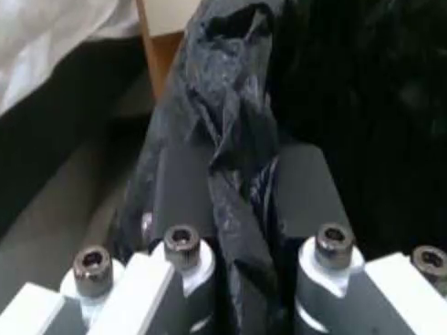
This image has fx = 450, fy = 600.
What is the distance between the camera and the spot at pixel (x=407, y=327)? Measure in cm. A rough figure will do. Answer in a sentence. Relative to the camera, the spot at pixel (x=407, y=327) sits at a depth of 8 centimeters.
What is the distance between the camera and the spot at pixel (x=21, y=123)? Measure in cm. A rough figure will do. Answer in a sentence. Relative to the camera, the spot at pixel (x=21, y=123) sits at a depth of 56 centimeters.
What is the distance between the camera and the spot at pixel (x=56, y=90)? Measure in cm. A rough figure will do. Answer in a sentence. Relative to the camera, the spot at pixel (x=56, y=90) sits at a depth of 63 centimeters.
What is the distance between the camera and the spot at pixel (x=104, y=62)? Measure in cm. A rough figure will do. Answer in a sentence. Relative to the camera, the spot at pixel (x=104, y=62) sits at a depth of 75 centimeters.
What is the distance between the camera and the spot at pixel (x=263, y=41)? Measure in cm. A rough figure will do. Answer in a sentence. Relative to the camera, the spot at pixel (x=263, y=41) sits at a depth of 13 centimeters.
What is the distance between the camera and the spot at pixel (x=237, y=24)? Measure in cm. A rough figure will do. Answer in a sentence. Relative to the camera, the spot at pixel (x=237, y=24) sits at a depth of 14 centimeters.
